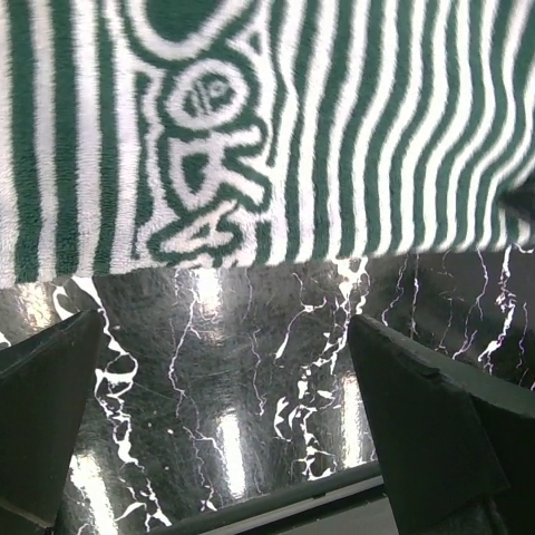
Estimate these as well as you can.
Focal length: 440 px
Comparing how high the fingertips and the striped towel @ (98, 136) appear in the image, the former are lower.
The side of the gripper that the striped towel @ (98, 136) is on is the left.
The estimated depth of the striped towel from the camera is 188 mm.
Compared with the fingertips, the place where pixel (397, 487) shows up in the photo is lower.
